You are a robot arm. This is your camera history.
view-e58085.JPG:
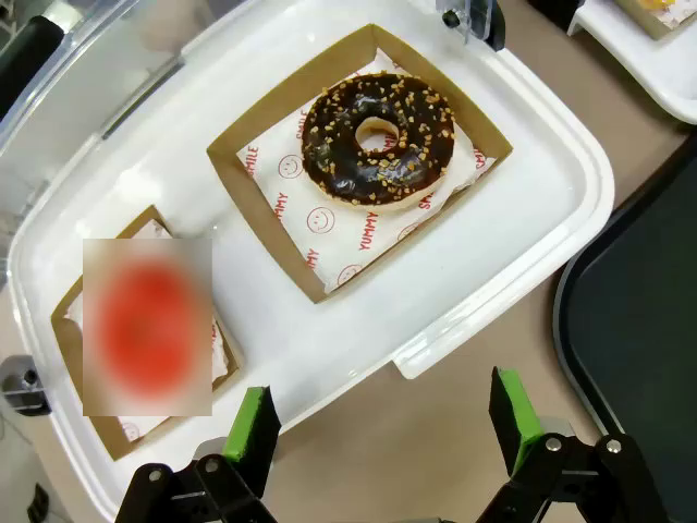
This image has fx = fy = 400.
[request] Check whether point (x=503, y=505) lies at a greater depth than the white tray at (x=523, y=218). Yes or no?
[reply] No
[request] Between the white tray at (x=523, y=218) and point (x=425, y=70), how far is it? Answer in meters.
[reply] 0.111 m
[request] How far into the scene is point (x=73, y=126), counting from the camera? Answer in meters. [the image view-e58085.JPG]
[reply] 0.259 m
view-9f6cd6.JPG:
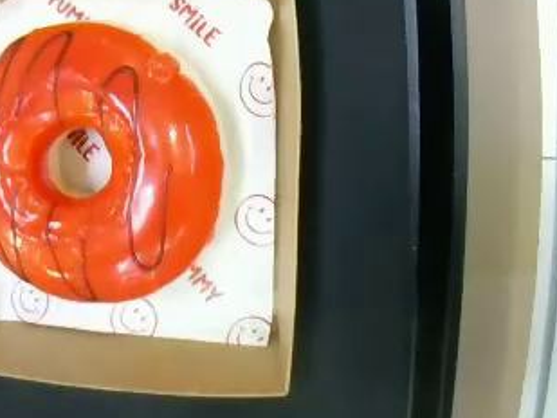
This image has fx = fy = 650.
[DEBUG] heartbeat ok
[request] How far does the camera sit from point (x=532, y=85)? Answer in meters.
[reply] 0.212 m
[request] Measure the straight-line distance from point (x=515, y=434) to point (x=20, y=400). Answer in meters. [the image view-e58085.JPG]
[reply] 0.351 m
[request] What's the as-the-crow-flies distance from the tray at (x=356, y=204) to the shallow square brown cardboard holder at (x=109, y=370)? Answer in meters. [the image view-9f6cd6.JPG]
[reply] 0.106 m
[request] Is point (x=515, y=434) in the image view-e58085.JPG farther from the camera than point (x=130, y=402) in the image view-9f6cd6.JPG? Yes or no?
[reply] No
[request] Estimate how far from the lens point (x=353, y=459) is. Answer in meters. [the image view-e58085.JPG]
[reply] 0.231 m
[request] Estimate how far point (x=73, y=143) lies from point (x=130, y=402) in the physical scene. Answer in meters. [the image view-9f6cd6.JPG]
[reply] 0.107 m
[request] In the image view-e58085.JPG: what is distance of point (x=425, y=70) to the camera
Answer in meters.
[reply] 0.226 m
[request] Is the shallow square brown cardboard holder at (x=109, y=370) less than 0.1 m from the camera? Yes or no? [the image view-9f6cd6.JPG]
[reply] No
